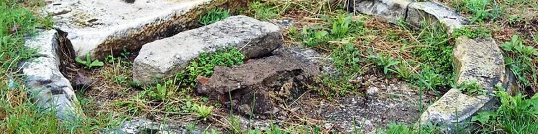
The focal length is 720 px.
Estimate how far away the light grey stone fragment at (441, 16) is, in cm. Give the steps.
Edge pixels: (407, 9), (469, 22)
Physical size ≈ 38.4 cm
Apparent size = sqrt((469 - 407)^2 + (22 - 9)^2) = 63 px
Distance = focal length * physical size / apparent size = 720 * 38.4 / 63 = 438.9 cm
